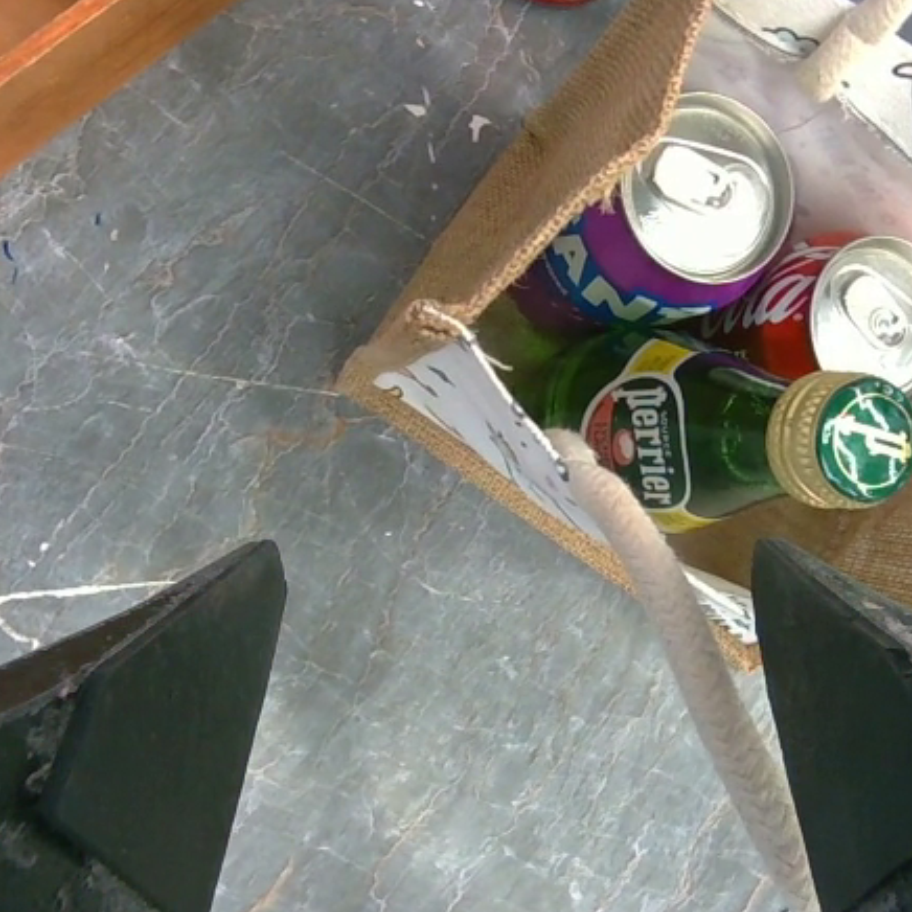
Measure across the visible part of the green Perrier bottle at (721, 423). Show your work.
Physical size: about 4.7 cm
Opposite edges: (700, 526), (736, 358)
Apparent size = sqrt((736 - 700)^2 + (526 - 358)^2) = 172 px
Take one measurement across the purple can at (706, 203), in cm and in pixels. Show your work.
Physical size: about 8.1 cm
Opposite edges: (593, 330), (770, 132)
Apparent size = sqrt((770 - 593)^2 + (330 - 132)^2) = 266 px
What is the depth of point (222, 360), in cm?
30.3
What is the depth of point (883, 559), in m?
0.29
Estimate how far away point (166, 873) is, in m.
0.10
